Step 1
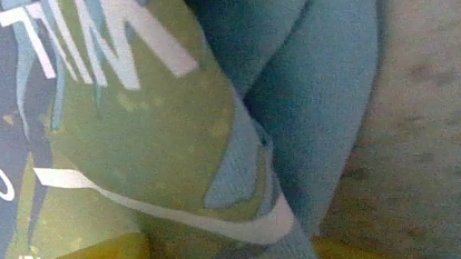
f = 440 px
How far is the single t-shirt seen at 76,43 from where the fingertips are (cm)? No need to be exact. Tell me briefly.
Something like 5 centimeters.

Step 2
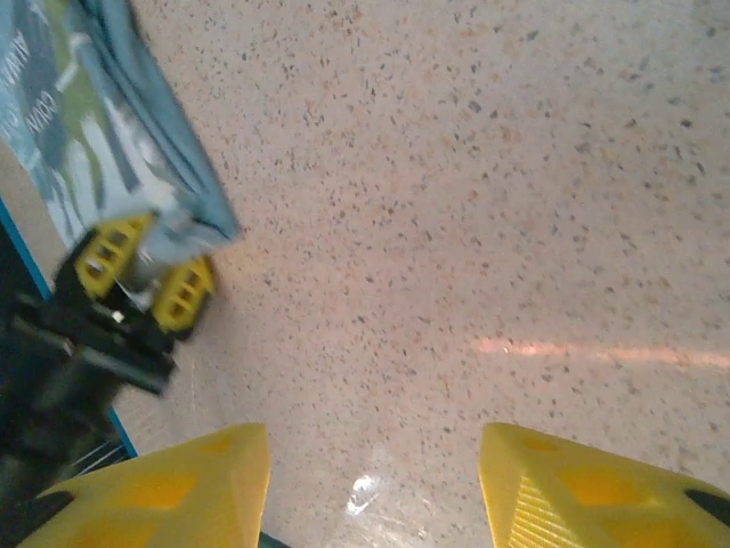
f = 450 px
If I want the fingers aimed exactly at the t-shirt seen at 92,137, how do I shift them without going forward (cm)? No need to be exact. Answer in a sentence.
Adjust 18 centimeters to the left and 3 centimeters up.

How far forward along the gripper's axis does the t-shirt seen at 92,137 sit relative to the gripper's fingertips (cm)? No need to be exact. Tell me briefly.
The t-shirt seen at 92,137: 22 centimeters.

